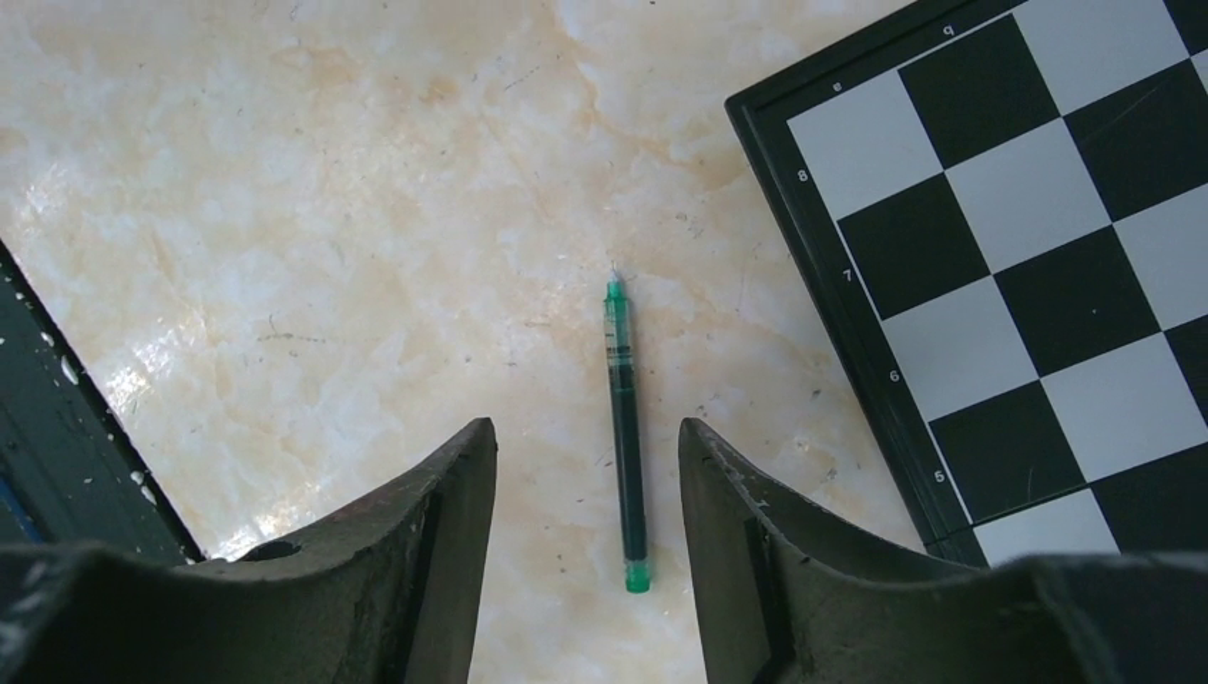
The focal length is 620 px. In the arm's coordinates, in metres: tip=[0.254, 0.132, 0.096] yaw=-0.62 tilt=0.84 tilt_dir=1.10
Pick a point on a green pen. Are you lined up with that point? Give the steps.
Green pen: at (627, 445)
Spot straight below the gripper: (627, 394)
Gap right in the image ≈ 0.000 m
Gap up in the image ≈ -0.019 m
Image right, in the arm's axes = (cos(yaw), sin(yaw)) = (cos(-0.62), sin(-0.62)) = (0.814, -0.581)
Image up, in the arm's axes = (-sin(yaw), cos(yaw)) = (0.581, 0.814)
Move = gap right · image right + gap up · image up = 0.000 · (0.814, -0.581) + (-0.019) · (0.581, 0.814) = (-0.011, -0.015) m
Goal = tip + move = (0.254, 0.132) + (-0.011, -0.015) = (0.243, 0.117) m
Length of the move = √((-0.011)² + (-0.015)²) = 0.019 m
Lined up (within 0.02 m)? 0.019 < 0.02, so yes
